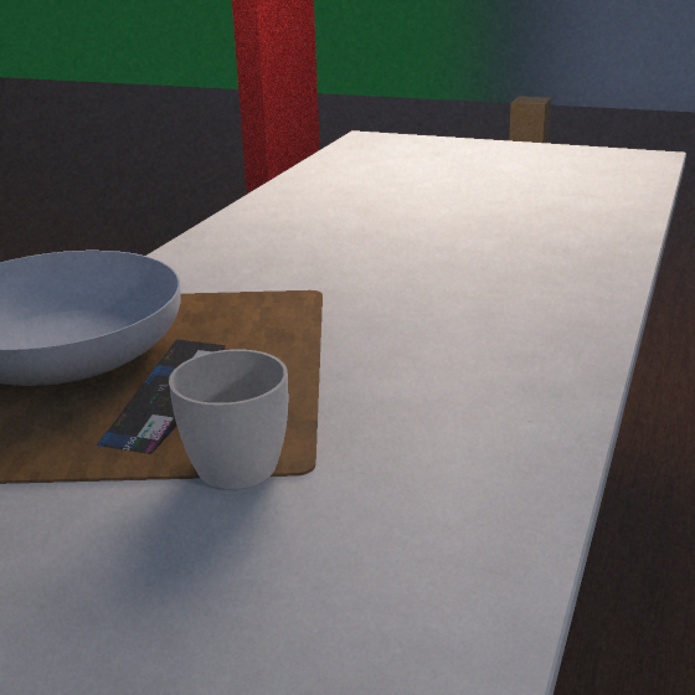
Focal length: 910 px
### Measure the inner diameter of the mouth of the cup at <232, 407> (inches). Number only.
3

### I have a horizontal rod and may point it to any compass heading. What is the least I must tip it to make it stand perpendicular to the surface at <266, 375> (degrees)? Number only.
3

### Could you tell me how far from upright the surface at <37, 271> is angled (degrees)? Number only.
13

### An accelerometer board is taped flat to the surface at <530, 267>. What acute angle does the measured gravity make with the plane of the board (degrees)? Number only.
90

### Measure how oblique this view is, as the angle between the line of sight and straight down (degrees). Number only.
64

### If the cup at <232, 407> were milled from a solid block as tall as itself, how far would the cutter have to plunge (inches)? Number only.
3

